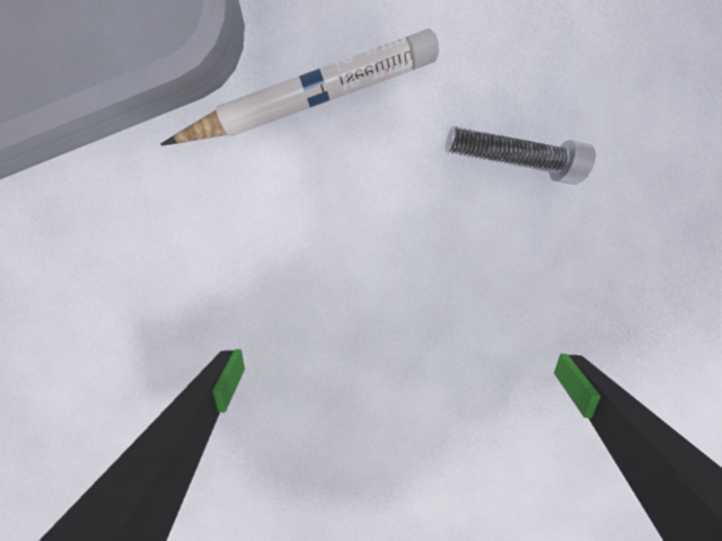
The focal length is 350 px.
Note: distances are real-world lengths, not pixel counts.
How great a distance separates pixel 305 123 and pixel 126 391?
0.110m

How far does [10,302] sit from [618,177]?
206mm

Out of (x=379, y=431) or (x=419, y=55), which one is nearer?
(x=419, y=55)

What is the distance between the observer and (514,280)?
0.119 m

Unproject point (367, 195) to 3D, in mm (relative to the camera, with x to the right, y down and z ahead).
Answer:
(2, -24, 113)

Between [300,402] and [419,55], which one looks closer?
[419,55]

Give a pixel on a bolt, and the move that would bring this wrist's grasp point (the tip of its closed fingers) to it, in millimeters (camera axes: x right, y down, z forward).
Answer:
[526,153], offset (38, -61, 1)

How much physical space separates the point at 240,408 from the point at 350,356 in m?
0.043

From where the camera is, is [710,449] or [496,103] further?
[710,449]

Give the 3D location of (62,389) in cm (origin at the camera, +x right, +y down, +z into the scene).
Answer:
(-10.4, 4.1, 12.1)

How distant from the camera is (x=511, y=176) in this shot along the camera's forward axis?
0.371 ft

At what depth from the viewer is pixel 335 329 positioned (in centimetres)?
12.0

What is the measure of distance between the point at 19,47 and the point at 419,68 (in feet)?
0.383

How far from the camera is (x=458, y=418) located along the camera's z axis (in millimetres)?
126

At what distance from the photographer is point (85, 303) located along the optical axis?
0.116m

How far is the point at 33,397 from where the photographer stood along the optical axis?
12.1 centimetres

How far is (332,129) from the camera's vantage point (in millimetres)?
109

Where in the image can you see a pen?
[314, 88]

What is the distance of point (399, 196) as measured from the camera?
113 millimetres
